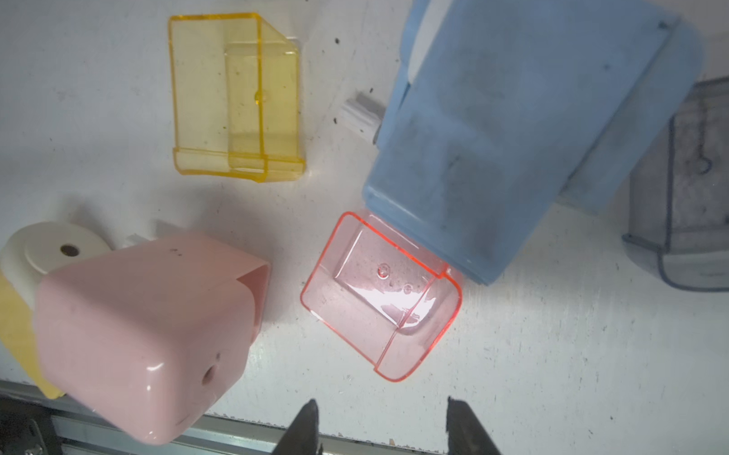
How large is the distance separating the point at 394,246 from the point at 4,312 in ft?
0.734

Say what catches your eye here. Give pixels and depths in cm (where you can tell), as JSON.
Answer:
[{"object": "yellow tray", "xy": [235, 94], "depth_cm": 15.6}, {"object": "pink sharpener", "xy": [147, 333], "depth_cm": 11.1}, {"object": "grey tray", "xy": [710, 183], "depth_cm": 11.9}, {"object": "clear pink tray", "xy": [381, 296]}, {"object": "tipped blue pencil sharpener", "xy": [522, 122], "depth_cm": 8.5}]

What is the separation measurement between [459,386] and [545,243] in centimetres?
8.4

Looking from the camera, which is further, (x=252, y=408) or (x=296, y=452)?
(x=252, y=408)

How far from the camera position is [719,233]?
0.398 ft

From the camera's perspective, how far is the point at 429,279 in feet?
0.505

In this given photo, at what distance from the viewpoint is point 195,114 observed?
16.4cm

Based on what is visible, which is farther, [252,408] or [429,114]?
[252,408]

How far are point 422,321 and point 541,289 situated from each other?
58 millimetres

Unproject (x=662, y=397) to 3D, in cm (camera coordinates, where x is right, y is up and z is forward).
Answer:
(13.8, -7.4, 14.0)

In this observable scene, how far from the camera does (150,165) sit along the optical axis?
17.9cm

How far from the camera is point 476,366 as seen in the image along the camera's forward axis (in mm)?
158

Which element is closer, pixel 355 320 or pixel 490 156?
pixel 490 156

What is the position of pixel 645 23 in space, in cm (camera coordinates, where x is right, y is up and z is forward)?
(6.8, 4.6, 7.6)

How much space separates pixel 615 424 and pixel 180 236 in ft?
0.789

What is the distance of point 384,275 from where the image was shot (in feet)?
0.522

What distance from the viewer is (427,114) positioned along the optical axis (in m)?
0.091

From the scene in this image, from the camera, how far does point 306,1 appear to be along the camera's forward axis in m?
0.140
